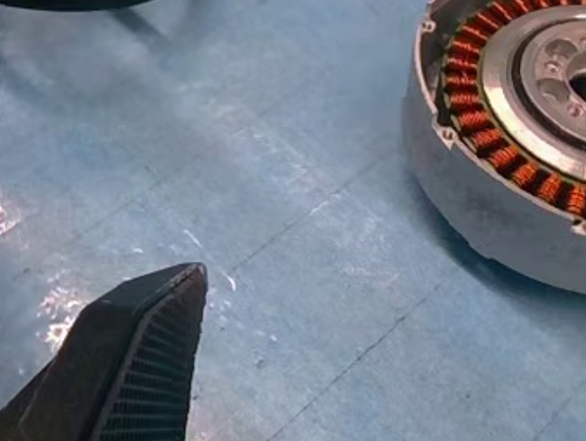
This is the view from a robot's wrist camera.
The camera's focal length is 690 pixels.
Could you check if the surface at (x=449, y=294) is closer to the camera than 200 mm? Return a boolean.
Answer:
true
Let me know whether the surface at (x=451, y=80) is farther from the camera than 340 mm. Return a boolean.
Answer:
false
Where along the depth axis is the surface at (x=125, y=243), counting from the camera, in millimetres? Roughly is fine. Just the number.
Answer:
167
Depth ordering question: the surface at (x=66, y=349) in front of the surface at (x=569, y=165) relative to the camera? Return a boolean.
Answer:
true
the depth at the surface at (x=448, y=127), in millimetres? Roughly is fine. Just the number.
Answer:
155
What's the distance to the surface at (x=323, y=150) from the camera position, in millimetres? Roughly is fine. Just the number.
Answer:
183
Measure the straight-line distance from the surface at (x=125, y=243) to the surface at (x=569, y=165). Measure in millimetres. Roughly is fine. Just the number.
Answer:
103
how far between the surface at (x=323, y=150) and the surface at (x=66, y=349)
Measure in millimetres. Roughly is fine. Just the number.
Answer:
118
